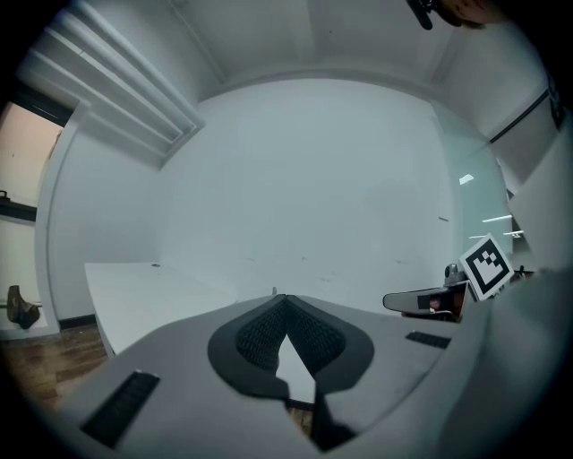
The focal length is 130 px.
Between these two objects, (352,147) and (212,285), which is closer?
(352,147)

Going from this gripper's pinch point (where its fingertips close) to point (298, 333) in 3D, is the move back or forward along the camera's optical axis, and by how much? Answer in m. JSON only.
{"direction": "back", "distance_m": 0.027}

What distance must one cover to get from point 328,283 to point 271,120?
1104 mm

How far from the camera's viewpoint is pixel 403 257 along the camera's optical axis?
1.806ft

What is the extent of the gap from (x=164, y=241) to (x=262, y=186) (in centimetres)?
95.2

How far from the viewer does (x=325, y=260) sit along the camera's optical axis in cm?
63.2

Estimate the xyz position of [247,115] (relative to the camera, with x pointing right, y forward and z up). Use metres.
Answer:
(-0.319, 0.871, 0.917)

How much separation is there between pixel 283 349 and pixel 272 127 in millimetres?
1378

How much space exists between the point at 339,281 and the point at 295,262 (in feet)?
0.766

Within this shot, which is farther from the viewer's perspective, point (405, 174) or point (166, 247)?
point (166, 247)

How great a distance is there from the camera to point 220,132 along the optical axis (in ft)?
2.971

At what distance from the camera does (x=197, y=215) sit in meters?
0.832

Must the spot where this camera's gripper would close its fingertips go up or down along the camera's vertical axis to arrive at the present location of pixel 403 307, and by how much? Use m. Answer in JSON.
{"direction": "down", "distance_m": 0.057}

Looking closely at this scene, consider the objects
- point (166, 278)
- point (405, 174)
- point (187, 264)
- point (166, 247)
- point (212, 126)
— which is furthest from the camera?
point (212, 126)

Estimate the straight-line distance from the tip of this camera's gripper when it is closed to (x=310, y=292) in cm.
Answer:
58.7

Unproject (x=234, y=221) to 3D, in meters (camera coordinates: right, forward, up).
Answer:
(-0.312, 0.761, 0.044)

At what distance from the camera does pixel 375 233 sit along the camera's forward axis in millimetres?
596

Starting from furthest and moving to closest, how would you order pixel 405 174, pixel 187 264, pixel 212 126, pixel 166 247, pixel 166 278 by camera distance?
pixel 212 126, pixel 166 247, pixel 187 264, pixel 166 278, pixel 405 174

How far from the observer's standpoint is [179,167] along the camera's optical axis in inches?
37.94

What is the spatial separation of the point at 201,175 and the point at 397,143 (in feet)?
4.418

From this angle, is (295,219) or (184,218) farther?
(184,218)

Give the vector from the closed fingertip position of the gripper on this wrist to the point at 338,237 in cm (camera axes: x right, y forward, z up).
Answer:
(24.2, 52.2, 1.6)

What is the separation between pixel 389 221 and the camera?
58.6 centimetres

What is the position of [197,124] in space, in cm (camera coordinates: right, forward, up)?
(-83.9, 93.3, 98.4)

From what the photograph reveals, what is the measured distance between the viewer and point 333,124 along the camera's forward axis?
28.00 inches

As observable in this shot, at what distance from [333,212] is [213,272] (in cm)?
77.8

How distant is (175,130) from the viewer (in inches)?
38.86
